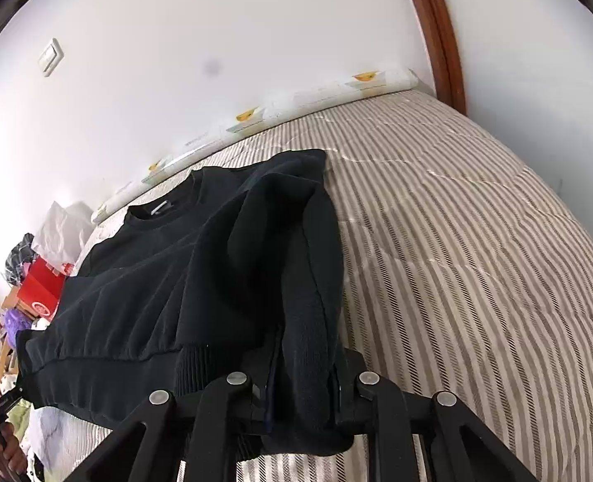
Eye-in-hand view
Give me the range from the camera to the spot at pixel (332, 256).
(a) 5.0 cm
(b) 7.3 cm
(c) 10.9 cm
c
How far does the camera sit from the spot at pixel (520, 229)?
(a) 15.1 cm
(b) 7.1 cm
a
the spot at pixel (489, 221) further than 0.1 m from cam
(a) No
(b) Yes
b
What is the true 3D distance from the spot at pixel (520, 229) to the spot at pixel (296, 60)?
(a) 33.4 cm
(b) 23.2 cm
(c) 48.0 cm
c
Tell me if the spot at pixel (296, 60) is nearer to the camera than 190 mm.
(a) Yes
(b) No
b
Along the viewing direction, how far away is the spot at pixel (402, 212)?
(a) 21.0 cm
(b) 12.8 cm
a
